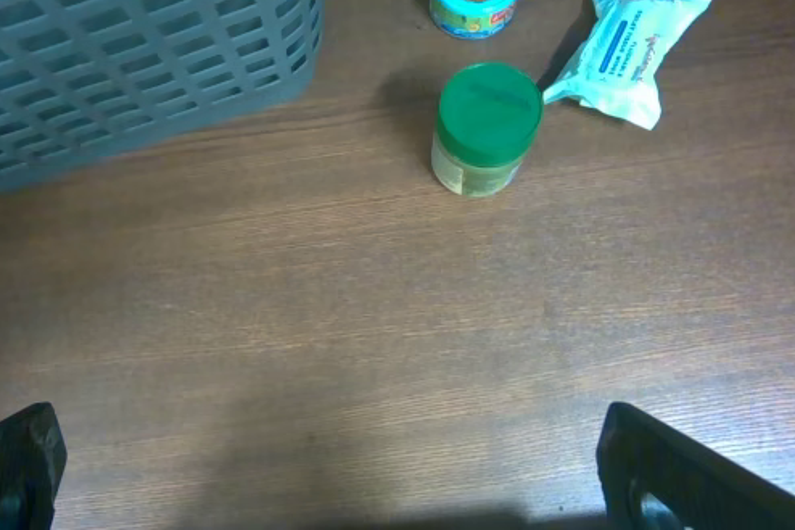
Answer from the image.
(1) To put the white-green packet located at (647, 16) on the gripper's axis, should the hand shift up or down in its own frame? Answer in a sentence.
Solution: For pointing at the white-green packet located at (647, 16), the required vertical shift in the gripper frame is up.
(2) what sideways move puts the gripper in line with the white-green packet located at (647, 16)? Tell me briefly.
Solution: Roughly 24.0 cm right.
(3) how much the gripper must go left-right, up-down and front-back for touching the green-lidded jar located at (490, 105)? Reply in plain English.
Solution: 10.0 cm right, 0.9 cm up and 27.3 cm forward in the gripper frame.
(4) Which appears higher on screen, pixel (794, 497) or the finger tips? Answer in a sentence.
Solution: The finger tips are higher in the frame.
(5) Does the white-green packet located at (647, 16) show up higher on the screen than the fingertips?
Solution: Yes.
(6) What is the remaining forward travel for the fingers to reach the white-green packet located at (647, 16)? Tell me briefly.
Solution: Roughly 36.4 cm.
